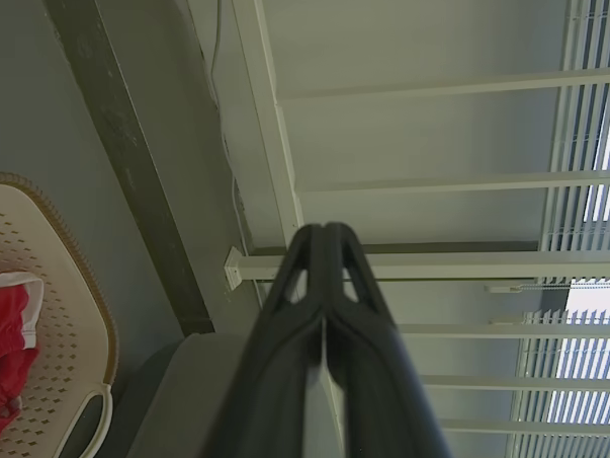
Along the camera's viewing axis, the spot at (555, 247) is 3.4 feet out.
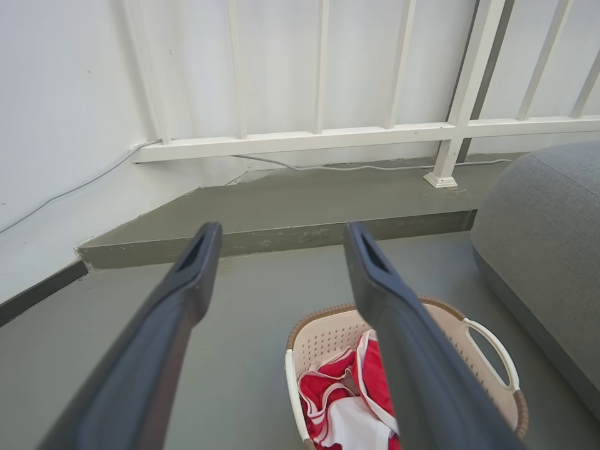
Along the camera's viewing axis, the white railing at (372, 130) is 2.7 feet out.
